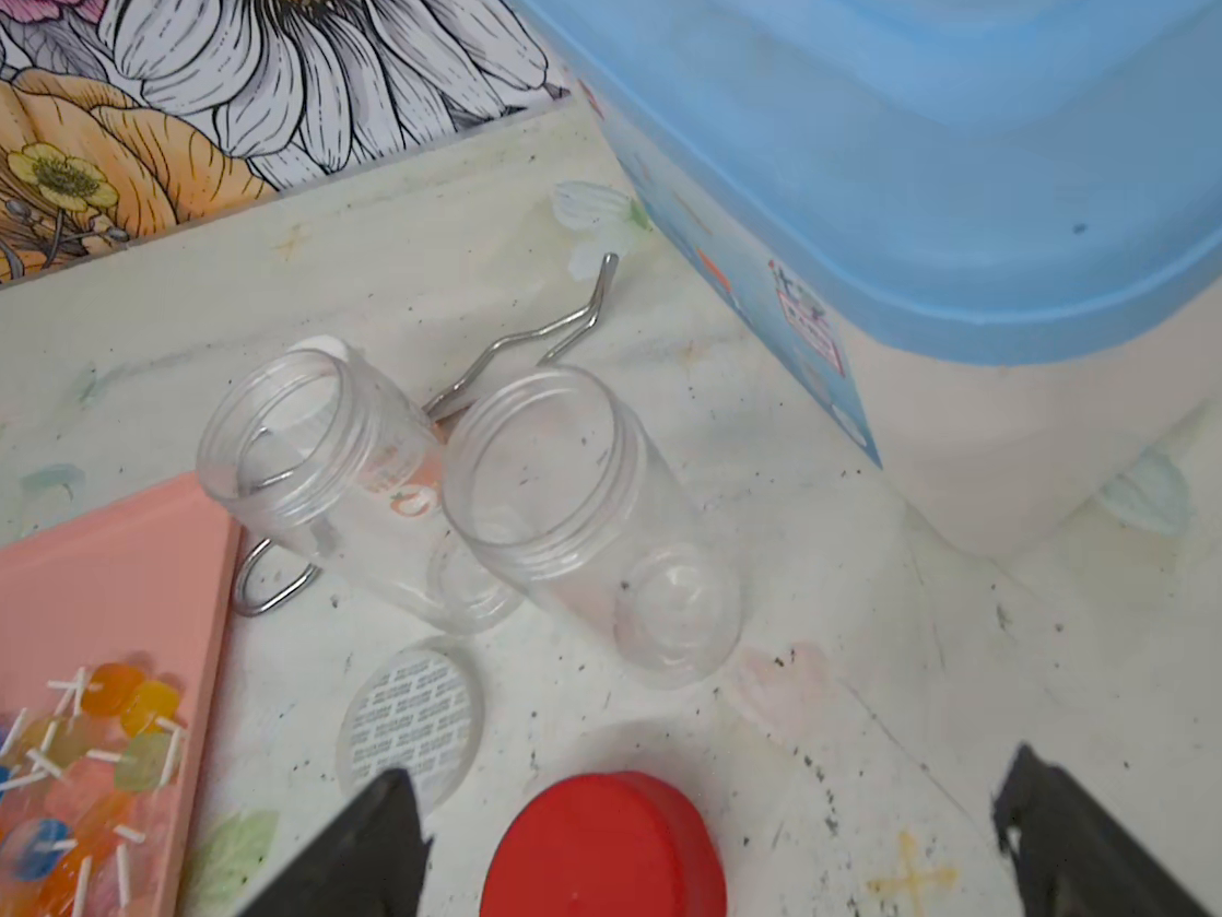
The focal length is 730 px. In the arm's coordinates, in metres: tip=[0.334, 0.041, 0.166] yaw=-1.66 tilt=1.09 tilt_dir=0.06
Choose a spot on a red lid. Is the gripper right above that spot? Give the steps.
Red lid: at (603, 888)
Going straight down, the gripper lands at: (870, 871)
Offset right in the image ≈ -0.074 m
Offset up in the image ≈ -0.006 m
Image right, in the arm's axes = (cos(yaw), sin(yaw)) = (cos(-1.66), sin(-1.66)) = (-0.089, -0.996)
Image up, in the arm's axes = (-sin(yaw), cos(yaw)) = (0.996, -0.089)
Move = offset right × image right + offset up × image up = -0.074 × (-0.089, -0.996) + (-0.006) × (0.996, -0.089) = (0.001, 0.074) m
New position = tip + move = (0.334, 0.041) + (0.001, 0.074) = (0.335, 0.115) m
Distance to move = √(0.001² + 0.074²) = 0.074 m
Lined up (within 0.02 m)? 0.074 ≥ 0.02, so no
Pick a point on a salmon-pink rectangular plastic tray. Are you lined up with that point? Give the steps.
Salmon-pink rectangular plastic tray: at (116, 587)
Going straight down, the gripper lands at: (870, 871)
Offset right in the image ≈ -0.360 m
Offset up in the image ≈ 0.112 m
Image right, in the arm's axes = (cos(yaw), sin(yaw)) = (cos(-1.66), sin(-1.66)) = (-0.089, -0.996)
Image up, in the arm's axes = (-sin(yaw), cos(yaw)) = (0.996, -0.089)
Move = offset right × image right + offset up × image up = -0.360 × (-0.089, -0.996) + 0.112 × (0.996, -0.089) = (0.144, 0.349) m
New position = tip + move = (0.334, 0.041) + (0.144, 0.349) = (0.478, 0.390) m
Distance to move = √(0.144² + 0.349²) = 0.378 m
Lined up (within 0.02 m)? 0.378 ≥ 0.02, so no
